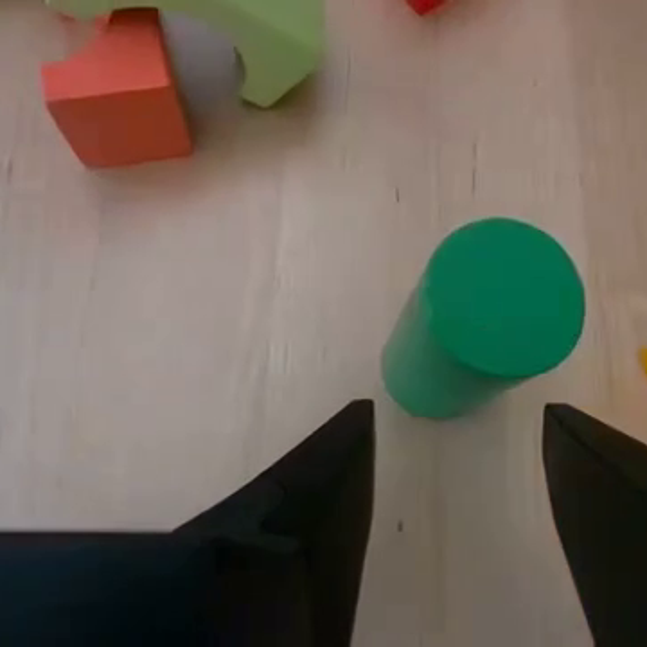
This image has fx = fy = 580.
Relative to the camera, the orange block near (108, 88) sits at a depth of 0.135 metres.
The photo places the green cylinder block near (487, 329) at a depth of 0.102 metres.
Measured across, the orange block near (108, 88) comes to 0.029 metres.
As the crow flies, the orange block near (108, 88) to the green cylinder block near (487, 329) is 0.106 metres.
